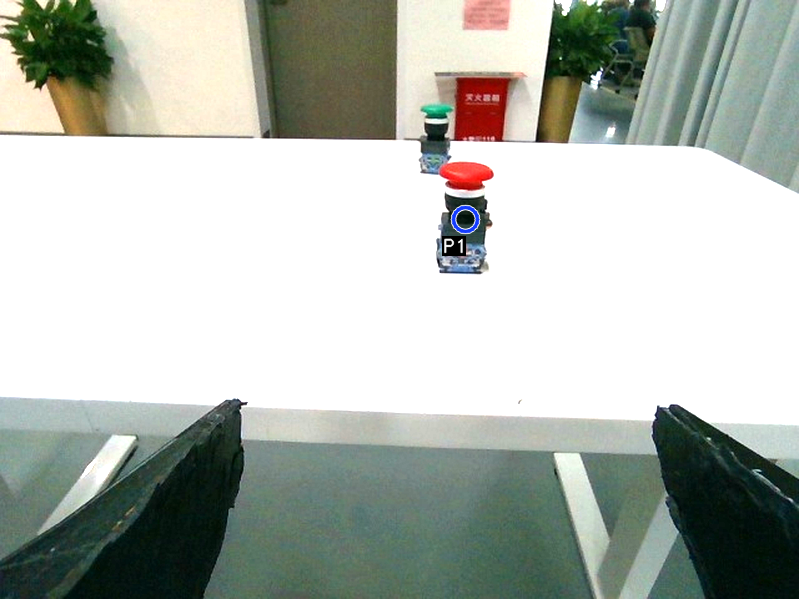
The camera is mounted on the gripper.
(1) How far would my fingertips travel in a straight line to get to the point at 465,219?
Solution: 26.9 centimetres
